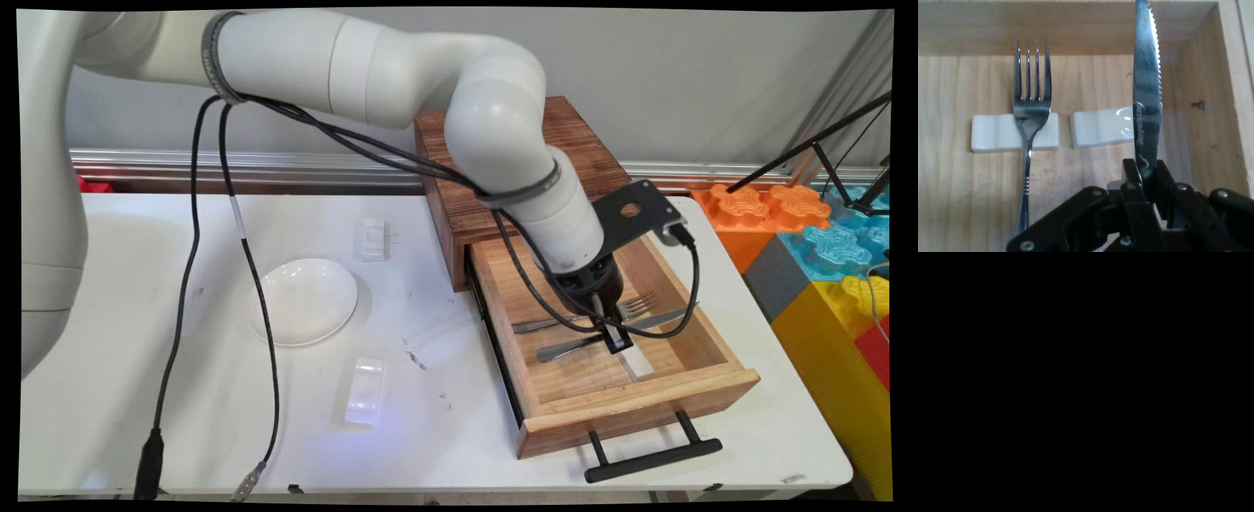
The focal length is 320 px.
Question: Estimate how far from the lens point (1055, 195) is. Use inches.
Answer: 11.1 inches

Question: What is the depth separation between the knife located at (1147, 94) and point (1049, 48), the farther of the two, in inches?
Answer: 5.1 inches

Question: From point (1055, 195), how far is point (1109, 50), in inches?
Answer: 5.7 inches

Question: Estimate the real-world distance between point (993, 16) and the fork located at (1031, 105). Use inches.
Answer: 3.0 inches

Question: Given point (1225, 135) and point (1093, 106), return the one farther from the camera.
Answer: point (1093, 106)

Question: What's the z-distance of the fork located at (1031, 105) from the camera, in inches?
Answer: 10.8 inches

Question: Judging from the image, how far is the knife located at (1147, 94) from point (984, 120), in inches?
Answer: 6.4 inches

Question: How far is point (984, 120) from where the picture was taken, in inches?
Answer: 10.8 inches

